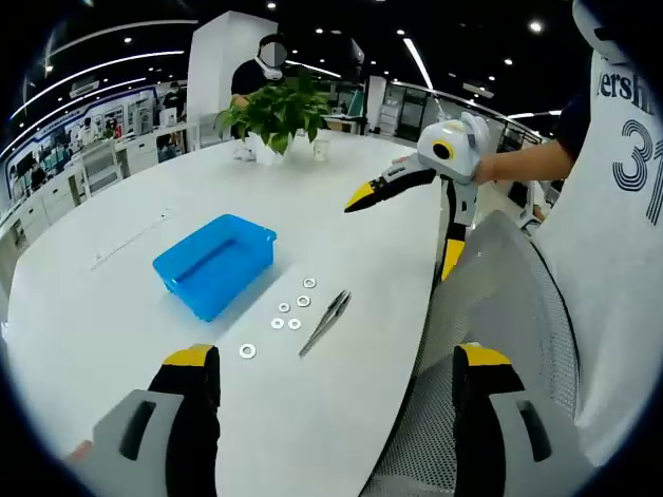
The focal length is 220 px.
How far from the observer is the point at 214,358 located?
9.0 centimetres

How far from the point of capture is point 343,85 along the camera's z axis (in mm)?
4981

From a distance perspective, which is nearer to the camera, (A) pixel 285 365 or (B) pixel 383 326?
(A) pixel 285 365

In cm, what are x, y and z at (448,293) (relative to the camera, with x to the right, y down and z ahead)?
(20.5, 8.0, 34.9)

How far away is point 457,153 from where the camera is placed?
20.6 centimetres

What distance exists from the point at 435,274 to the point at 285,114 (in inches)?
23.26

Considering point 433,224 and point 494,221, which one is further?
point 433,224

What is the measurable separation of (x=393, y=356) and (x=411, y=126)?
6797mm

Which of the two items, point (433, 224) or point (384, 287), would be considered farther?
point (433, 224)

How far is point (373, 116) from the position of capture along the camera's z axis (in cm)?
572.8

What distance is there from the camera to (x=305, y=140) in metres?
1.219

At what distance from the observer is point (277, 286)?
1.042 feet

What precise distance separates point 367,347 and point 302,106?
0.699 meters

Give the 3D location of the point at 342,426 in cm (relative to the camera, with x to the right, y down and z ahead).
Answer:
(1.0, 17.9, 17.0)

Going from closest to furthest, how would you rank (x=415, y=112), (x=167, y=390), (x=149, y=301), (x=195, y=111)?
1. (x=167, y=390)
2. (x=149, y=301)
3. (x=195, y=111)
4. (x=415, y=112)

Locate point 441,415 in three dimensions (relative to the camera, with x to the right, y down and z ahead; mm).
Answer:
(123, 188, 175)

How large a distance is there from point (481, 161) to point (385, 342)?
0.272 meters

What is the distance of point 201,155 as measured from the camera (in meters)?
0.869

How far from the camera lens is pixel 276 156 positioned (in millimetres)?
750

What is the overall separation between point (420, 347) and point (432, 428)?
12.9cm

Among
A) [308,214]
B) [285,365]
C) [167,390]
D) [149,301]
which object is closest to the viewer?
[167,390]

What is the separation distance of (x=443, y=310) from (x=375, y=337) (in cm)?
14.9

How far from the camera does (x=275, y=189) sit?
1.940ft
